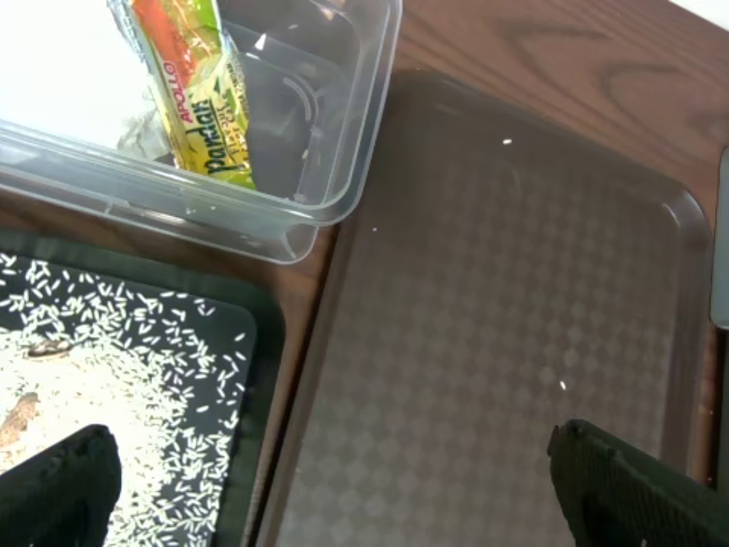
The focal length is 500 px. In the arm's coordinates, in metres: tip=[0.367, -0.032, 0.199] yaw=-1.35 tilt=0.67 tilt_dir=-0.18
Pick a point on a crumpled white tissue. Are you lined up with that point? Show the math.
Crumpled white tissue: at (40, 69)
Where the gripper would land if lowered vertically: (224, 383)
Error right in the image: about -0.108 m
Error up in the image: about 0.171 m
Image right, in the arm's axes = (cos(yaw), sin(yaw)) = (cos(-1.35), sin(-1.35)) = (0.219, -0.976)
Image up, in the arm's axes = (-sin(yaw), cos(yaw)) = (0.976, 0.219)
Move = error right * image right + error up * image up = -0.108 * (0.219, -0.976) + 0.171 * (0.976, 0.219) = (0.143, 0.143) m
New position = tip + move = (0.367, -0.032) + (0.143, 0.143) = (0.510, 0.111) m
Length of the move = sqrt(0.143^2 + 0.143^2) = 0.202 m
Lined up (within 0.02 m)? 0.202 >= 0.02, so no
